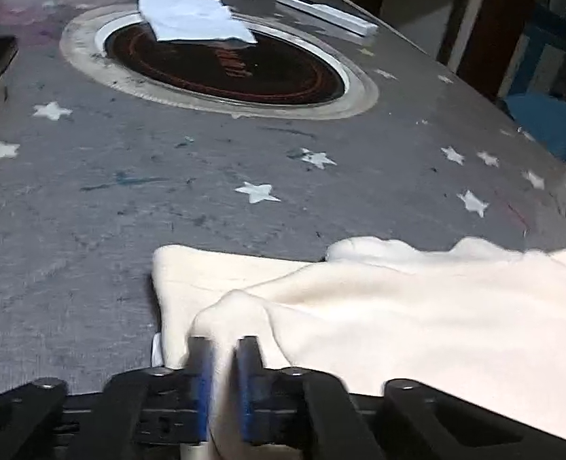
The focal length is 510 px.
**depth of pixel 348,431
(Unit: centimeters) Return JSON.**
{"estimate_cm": 8.0}

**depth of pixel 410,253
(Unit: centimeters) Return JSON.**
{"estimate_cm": 24.4}

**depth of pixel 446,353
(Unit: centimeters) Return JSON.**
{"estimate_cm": 19.2}

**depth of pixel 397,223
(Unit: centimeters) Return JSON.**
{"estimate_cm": 29.8}

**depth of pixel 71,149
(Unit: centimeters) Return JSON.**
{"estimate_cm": 27.3}

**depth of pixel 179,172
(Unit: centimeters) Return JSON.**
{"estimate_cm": 28.1}

